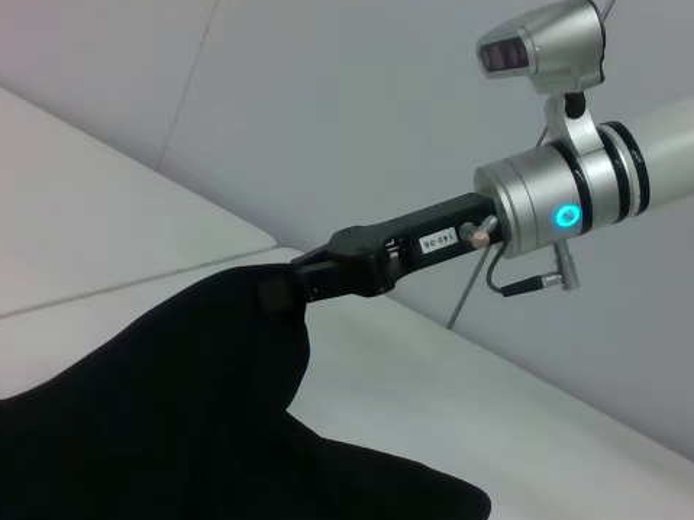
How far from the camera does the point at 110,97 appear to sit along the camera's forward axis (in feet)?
3.387

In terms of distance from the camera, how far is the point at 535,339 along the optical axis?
0.907m

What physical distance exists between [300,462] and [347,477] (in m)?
0.028

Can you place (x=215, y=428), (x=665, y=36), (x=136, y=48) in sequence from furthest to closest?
(x=136, y=48)
(x=665, y=36)
(x=215, y=428)

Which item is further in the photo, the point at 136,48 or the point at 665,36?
the point at 136,48

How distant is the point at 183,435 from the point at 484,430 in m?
0.325

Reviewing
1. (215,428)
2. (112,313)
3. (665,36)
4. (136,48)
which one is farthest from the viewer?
(136,48)

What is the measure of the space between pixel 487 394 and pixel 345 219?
26.7 cm

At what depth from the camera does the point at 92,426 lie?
17.43 inches

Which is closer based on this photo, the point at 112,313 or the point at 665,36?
the point at 112,313

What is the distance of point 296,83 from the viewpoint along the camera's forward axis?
3.129 feet

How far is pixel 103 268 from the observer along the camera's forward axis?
0.698 meters

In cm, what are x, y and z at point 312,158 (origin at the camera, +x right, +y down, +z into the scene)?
(-3.8, -11.1, 96.2)

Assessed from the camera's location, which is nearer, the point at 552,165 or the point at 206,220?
the point at 552,165

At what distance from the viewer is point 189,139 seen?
1.009 metres

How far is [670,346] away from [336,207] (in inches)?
14.38

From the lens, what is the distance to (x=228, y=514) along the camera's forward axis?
1.457 feet

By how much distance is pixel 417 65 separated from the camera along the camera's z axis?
0.905 m

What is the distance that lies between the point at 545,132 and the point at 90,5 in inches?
21.10

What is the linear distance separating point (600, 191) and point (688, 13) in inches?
15.19

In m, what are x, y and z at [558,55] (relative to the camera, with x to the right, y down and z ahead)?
(0.115, -0.112, 0.488)

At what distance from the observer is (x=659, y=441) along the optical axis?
0.877 metres

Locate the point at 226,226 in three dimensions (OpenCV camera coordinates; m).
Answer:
(-0.127, -0.035, 0.930)
